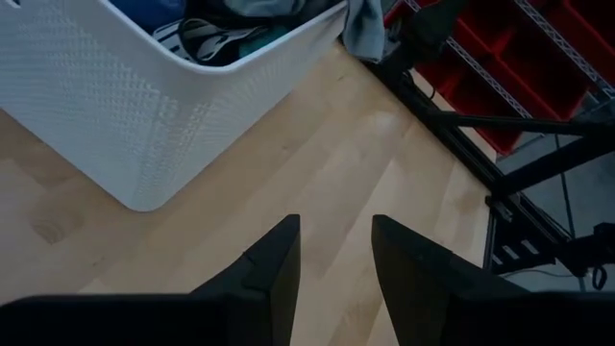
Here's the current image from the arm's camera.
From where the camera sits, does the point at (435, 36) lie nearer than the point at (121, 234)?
No.
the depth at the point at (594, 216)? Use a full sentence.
In camera coordinates, the point at (594, 216) has a depth of 302.9 cm.
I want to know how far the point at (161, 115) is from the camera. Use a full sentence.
The camera is separated from the point at (161, 115) by 16.6 cm.
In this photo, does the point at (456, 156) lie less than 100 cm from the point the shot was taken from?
Yes.
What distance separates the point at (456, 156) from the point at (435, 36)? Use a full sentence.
The distance separating the point at (456, 156) and the point at (435, 36) is roughly 26.6 cm.
